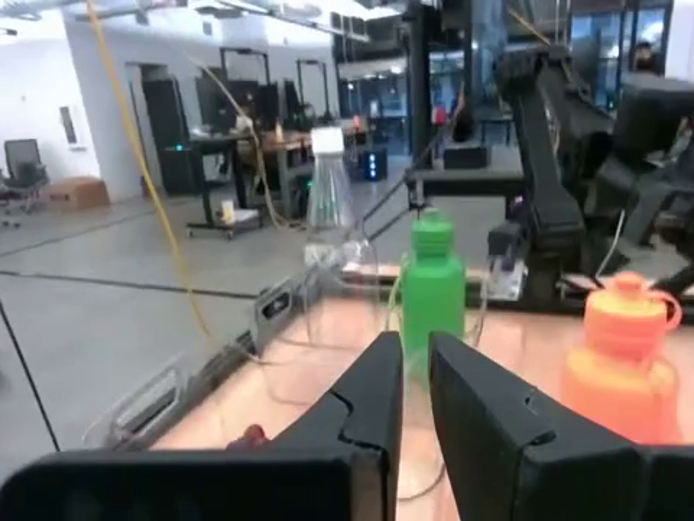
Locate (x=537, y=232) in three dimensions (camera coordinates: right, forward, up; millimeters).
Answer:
(270, 651, 40)

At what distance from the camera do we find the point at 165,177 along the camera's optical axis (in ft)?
18.108

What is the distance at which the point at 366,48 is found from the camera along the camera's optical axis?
5.490 metres

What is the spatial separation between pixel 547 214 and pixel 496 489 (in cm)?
64.3

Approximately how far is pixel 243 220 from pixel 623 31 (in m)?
3.959

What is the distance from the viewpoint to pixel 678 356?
539mm

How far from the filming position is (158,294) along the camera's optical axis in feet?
10.747

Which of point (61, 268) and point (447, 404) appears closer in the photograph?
point (447, 404)

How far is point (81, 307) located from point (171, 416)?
3081 mm

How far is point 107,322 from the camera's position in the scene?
2.918 m

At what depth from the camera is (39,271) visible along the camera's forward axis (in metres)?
4.019

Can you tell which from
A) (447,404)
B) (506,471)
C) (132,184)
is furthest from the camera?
(132,184)

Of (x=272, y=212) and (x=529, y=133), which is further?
(x=272, y=212)

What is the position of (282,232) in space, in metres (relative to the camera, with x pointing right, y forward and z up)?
(-0.604, 4.484, 0.266)

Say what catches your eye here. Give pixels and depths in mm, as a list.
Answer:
- green bottle [433,290]: 497 mm

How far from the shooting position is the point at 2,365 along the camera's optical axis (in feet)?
8.220

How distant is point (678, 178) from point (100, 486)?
19.59 inches

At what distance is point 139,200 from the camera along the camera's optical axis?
247.91 inches
